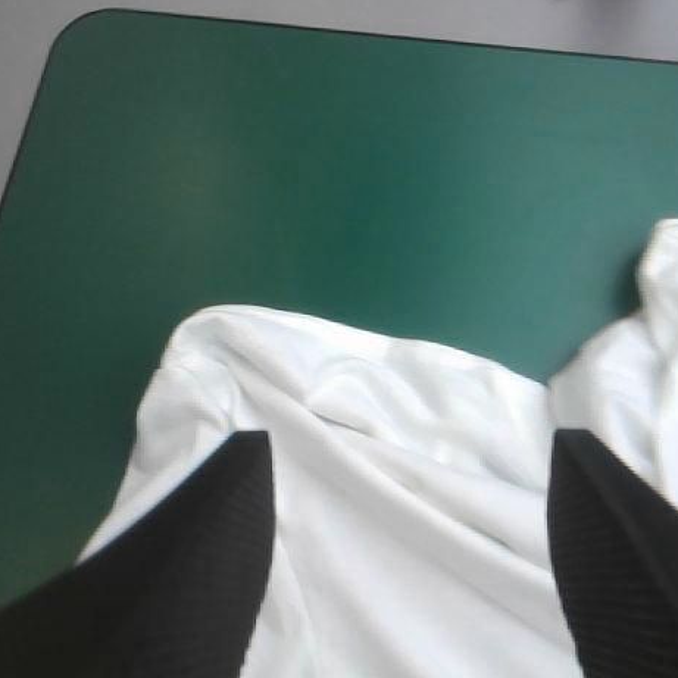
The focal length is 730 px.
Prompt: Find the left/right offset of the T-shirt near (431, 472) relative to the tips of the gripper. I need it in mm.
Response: 9 mm right to line up with the T-shirt near (431, 472).

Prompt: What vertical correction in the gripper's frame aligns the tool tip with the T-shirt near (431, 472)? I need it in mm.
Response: For the arm to point straight at the T-shirt near (431, 472), its up/down shift in gripper coordinates is 118 mm down.

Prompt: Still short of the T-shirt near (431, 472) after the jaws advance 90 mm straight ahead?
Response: Yes

